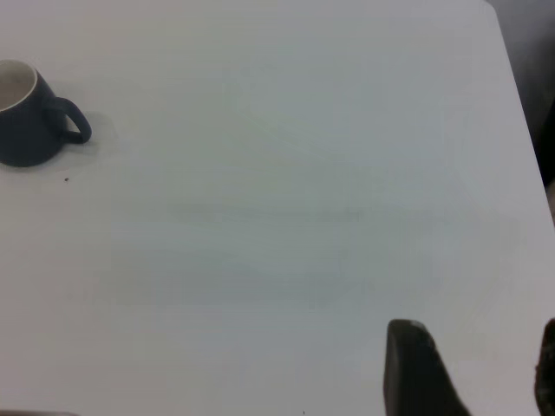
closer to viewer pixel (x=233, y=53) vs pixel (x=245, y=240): pixel (x=245, y=240)
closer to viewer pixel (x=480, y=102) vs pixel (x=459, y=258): pixel (x=459, y=258)
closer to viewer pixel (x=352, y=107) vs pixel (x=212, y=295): pixel (x=212, y=295)
